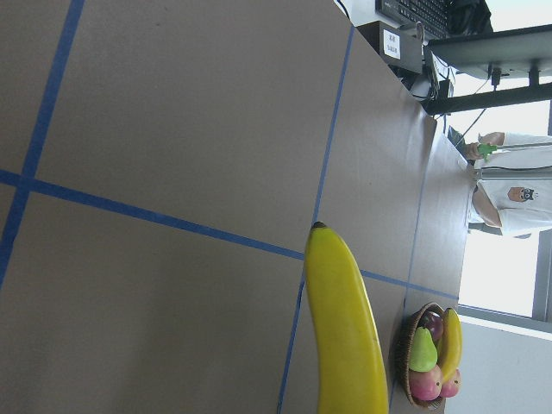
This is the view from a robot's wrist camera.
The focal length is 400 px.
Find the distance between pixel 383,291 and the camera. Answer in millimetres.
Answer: Maybe 812 mm.
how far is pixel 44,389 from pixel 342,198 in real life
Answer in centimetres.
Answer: 48.8 cm or so.
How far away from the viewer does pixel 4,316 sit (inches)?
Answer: That's 12.2 in.
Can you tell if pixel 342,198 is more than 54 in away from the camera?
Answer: No
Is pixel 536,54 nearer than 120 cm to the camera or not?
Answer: Yes
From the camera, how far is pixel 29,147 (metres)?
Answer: I'd say 0.318 m.
